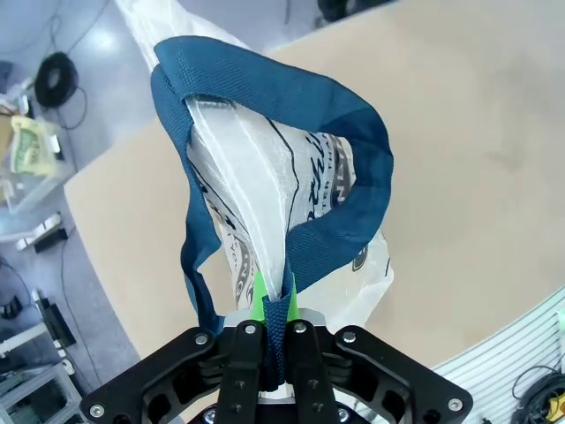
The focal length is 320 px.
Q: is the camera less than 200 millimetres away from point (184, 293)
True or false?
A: false
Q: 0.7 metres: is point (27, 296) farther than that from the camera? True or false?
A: true
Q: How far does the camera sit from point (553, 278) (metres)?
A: Close to 0.436 metres.
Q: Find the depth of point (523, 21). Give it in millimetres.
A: Roughly 394 millimetres from the viewpoint.
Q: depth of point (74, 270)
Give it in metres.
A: Roughly 1.637 metres from the viewpoint.
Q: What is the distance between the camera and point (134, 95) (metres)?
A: 1.445 metres, roughly.
